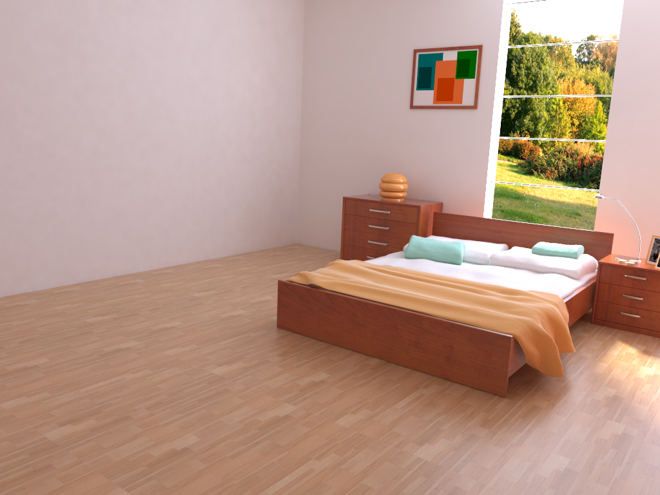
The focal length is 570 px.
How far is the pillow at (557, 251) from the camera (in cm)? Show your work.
Opposite edges: (531, 248), (583, 252)
Physical span ≈ 37.4 cm
Span in pixels = √((583 − 531)² + (252 − 248)²) = 52 px
Distance = focal length × physical span ÷ span in pixels = 570 × 37.4 ÷ 52 = 410.0 cm
